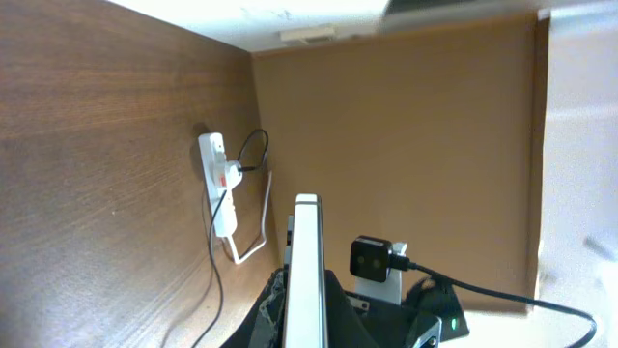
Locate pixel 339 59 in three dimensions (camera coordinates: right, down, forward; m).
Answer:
(0.084, -0.326, 0.889)

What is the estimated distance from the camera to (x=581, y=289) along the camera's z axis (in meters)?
2.459

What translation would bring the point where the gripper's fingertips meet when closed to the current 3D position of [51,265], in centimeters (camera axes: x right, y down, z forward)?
(-24.4, 5.2, 19.9)

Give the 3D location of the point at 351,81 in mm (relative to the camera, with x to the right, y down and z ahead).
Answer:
(121, -265, 896)

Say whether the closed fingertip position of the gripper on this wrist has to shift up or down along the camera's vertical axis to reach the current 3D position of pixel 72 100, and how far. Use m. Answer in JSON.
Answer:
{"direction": "up", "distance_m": 0.113}

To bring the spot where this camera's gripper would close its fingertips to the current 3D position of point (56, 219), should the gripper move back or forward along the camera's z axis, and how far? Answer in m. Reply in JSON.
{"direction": "forward", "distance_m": 0.207}

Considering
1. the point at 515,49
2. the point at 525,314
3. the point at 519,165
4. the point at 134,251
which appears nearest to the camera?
the point at 134,251

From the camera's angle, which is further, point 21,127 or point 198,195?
point 198,195

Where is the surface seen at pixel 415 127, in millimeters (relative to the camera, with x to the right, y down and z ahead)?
(302, -135, 891)

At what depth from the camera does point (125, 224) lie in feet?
1.272

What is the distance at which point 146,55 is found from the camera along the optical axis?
451 millimetres

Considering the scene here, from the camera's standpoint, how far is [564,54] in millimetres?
1795

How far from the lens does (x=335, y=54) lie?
2.911 feet

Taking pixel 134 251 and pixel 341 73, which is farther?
pixel 341 73

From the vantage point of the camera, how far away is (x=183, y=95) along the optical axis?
0.546 m

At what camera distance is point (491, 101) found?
2.767 feet

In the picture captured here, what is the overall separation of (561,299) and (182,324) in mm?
3111

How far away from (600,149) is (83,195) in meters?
2.951

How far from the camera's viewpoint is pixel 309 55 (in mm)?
902

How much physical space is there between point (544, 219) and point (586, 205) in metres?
2.037

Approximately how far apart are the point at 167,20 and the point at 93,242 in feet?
1.181

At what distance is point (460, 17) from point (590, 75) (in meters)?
1.589

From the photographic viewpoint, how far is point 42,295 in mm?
283

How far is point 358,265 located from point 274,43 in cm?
67.6

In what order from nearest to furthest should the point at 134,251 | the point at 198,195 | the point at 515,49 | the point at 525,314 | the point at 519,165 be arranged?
the point at 134,251, the point at 198,195, the point at 515,49, the point at 519,165, the point at 525,314

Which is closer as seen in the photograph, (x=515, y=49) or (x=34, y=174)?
(x=34, y=174)

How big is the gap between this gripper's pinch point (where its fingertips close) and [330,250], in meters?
0.961
